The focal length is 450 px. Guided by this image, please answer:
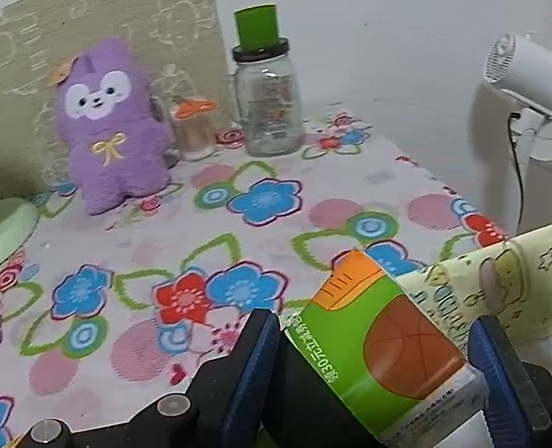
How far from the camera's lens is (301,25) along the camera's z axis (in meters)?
0.636

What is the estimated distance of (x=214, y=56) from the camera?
62.9 centimetres

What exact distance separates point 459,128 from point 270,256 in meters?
0.574

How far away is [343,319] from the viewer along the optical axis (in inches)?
4.17

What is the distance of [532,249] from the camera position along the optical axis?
215 millimetres

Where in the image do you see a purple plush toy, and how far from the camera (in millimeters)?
(111, 127), 520 millimeters

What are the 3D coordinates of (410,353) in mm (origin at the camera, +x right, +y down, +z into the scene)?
(28, 28, 91)

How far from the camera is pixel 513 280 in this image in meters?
0.219

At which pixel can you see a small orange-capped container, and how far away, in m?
(195, 130), 0.592 m

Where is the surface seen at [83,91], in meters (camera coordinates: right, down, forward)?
(-0.256, -0.164, 0.526)

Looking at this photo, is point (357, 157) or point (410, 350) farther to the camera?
point (357, 157)

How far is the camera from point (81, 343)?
35.9cm

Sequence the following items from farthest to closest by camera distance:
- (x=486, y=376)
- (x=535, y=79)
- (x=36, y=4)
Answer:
(x=535, y=79) > (x=36, y=4) > (x=486, y=376)

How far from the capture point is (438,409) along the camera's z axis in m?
0.085

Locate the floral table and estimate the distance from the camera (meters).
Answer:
[235,236], 0.445 meters

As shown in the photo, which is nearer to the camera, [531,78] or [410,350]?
[410,350]

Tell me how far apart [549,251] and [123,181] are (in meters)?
0.469

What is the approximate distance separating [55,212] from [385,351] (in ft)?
1.928

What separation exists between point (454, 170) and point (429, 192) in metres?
0.467

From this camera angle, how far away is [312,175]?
51.5 centimetres
